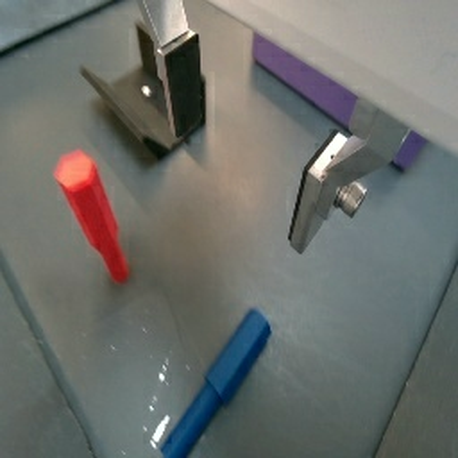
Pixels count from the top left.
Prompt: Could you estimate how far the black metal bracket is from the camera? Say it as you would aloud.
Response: three hundred thirty-one millimetres

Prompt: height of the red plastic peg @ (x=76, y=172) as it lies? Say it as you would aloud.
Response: one hundred millimetres

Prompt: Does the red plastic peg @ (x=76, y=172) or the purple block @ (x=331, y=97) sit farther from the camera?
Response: the purple block

